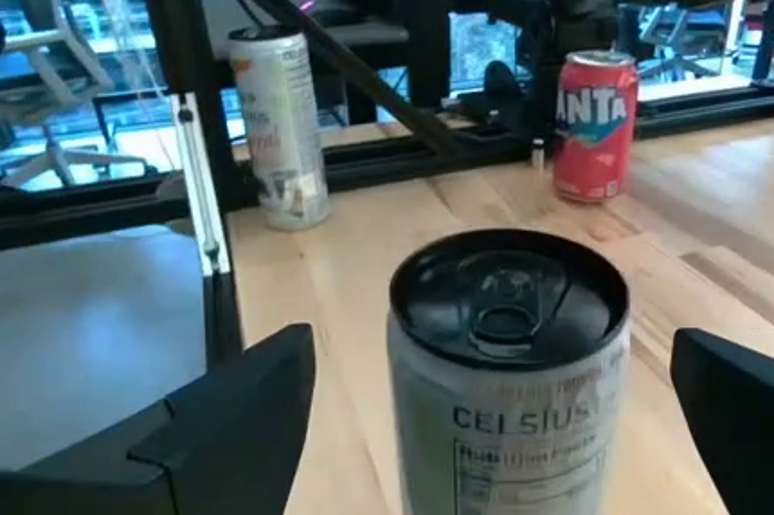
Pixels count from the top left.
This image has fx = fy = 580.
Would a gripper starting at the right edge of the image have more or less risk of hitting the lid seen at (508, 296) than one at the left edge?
More
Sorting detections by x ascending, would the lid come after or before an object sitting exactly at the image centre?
After
